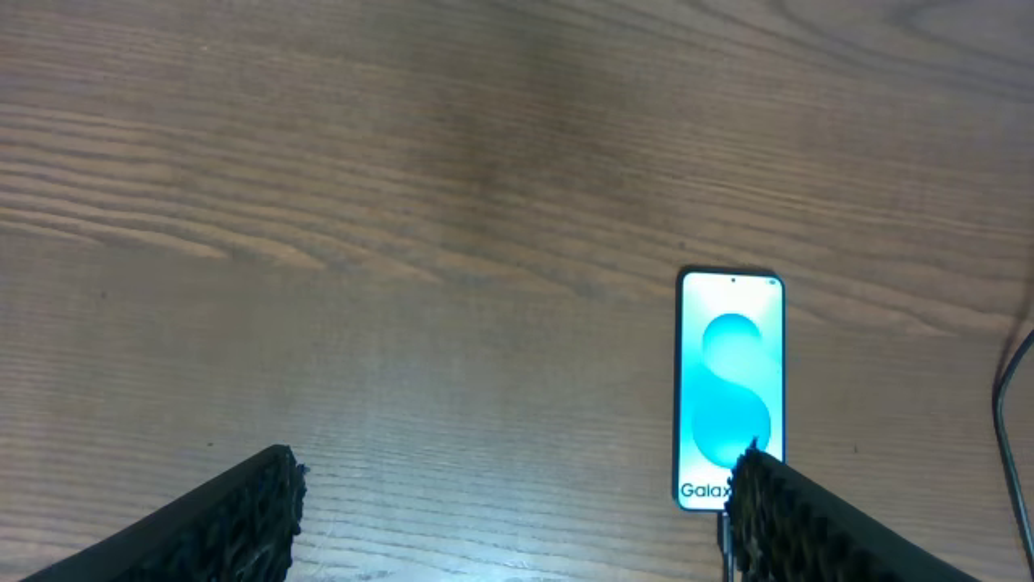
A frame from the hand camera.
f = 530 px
The maximum extent of the phone is roughly 0.150 m.
Side to side, the width of the phone is about 0.075 m.
The camera is separated from the phone by 0.352 m.
